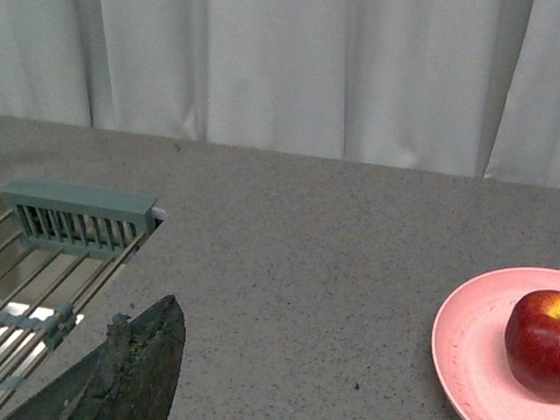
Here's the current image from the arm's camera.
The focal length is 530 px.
If you push the apple toward the centre of the photo, on which side of it are you, right or left?
right
Moving the apple away from the photo's centre by pushing: which side is the pusher on, right or left?
left
